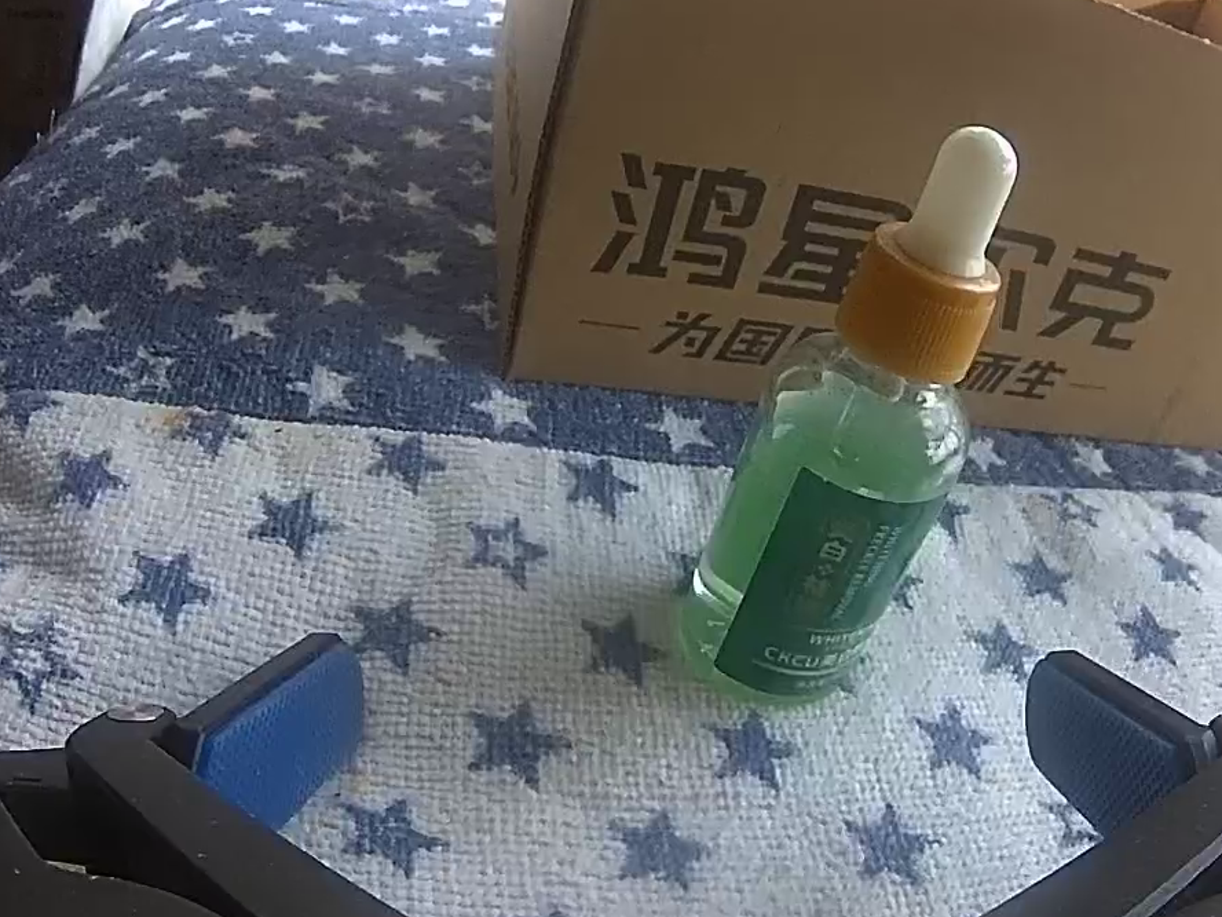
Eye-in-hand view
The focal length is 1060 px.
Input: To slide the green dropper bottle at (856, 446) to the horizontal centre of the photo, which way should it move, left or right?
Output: left
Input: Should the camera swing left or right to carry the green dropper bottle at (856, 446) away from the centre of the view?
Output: left
